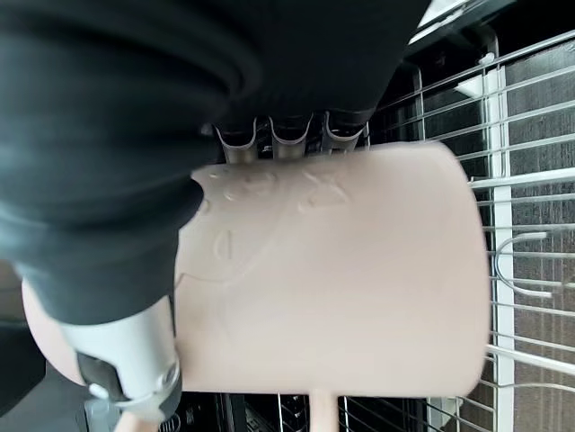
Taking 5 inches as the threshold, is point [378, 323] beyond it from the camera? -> no
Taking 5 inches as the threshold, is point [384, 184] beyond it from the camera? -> no
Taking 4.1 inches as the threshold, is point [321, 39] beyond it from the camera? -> no
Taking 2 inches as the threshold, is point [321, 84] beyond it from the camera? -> yes
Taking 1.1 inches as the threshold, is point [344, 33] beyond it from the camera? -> yes
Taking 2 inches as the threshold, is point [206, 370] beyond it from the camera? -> yes
